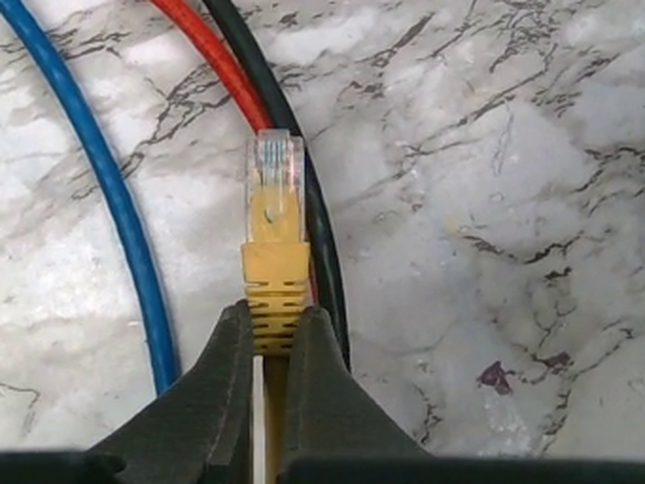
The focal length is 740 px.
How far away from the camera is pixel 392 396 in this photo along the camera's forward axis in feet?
0.632

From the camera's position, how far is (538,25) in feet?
0.647

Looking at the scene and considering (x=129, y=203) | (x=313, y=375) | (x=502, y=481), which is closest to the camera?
(x=502, y=481)

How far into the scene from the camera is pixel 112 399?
7.47 inches

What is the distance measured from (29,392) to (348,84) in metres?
0.115

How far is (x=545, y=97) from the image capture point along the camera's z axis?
19.7 cm

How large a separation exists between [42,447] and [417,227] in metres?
0.112

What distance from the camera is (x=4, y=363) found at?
0.620 feet

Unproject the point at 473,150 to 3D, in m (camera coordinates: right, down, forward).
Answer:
(0.040, -0.024, 0.195)

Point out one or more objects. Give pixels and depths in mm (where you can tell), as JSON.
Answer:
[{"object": "yellow plug", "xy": [277, 218], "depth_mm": 145}, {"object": "marble table", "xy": [519, 188], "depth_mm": 196}, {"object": "blue cable", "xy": [63, 89]}]

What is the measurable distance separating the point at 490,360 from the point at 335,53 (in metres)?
0.090

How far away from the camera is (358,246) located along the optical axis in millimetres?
194

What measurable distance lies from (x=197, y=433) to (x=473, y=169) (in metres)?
0.130

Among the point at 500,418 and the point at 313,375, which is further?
the point at 500,418

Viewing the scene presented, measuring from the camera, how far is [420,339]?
0.193 meters

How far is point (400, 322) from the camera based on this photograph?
0.634 feet

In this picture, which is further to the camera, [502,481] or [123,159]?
[123,159]

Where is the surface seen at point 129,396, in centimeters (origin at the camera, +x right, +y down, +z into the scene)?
(-5.0, 4.0, 19.0)
